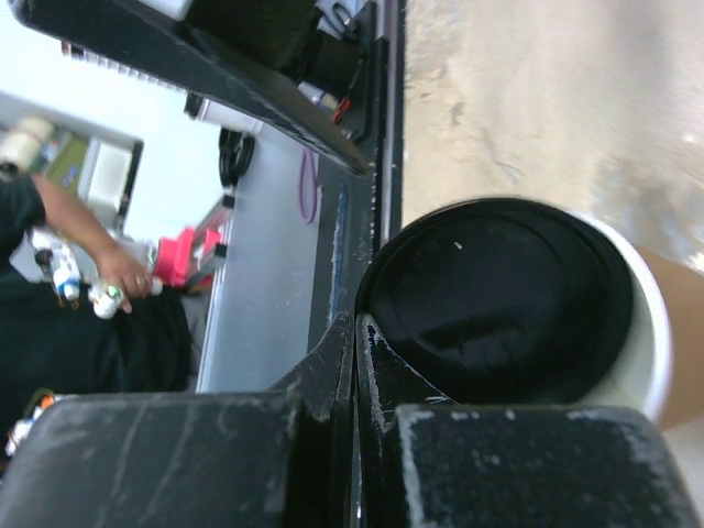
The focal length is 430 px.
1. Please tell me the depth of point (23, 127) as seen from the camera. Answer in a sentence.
Measured from the camera, point (23, 127) is 85.9 inches away.
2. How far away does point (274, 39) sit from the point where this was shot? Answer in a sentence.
From the viewpoint of this photo, point (274, 39) is 7.5 inches away.
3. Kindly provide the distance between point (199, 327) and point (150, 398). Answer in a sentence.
Measured point to point, point (199, 327) and point (150, 398) are 42.9 inches apart.
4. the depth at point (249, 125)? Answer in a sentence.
The range from the camera to point (249, 125) is 33.5 inches.
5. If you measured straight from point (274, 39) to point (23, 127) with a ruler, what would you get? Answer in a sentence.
A straight line from point (274, 39) to point (23, 127) would be 105.5 inches long.
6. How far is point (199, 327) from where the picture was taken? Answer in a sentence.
The depth of point (199, 327) is 41.3 inches.
